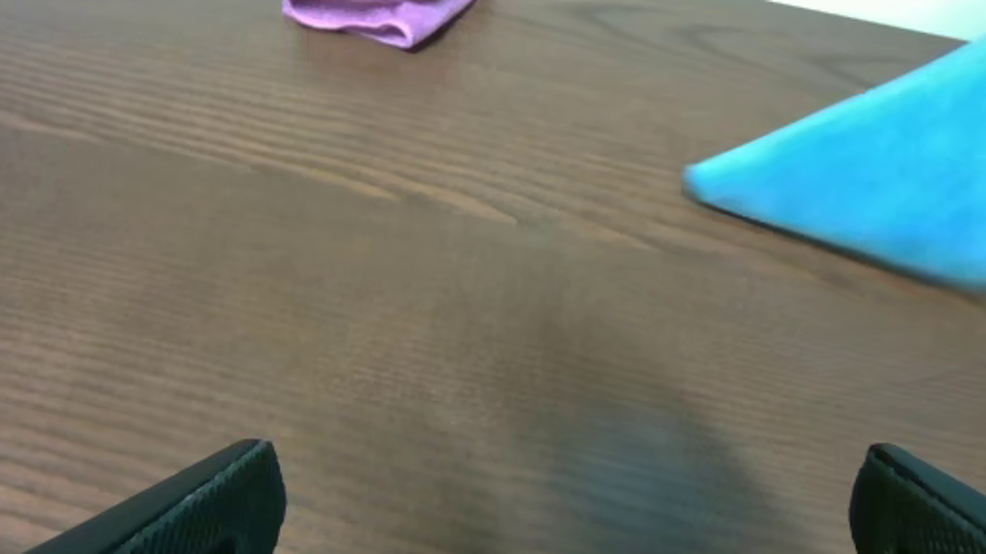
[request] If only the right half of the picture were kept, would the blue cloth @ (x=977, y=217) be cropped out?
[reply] no
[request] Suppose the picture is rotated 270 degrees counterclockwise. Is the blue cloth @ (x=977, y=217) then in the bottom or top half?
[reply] bottom
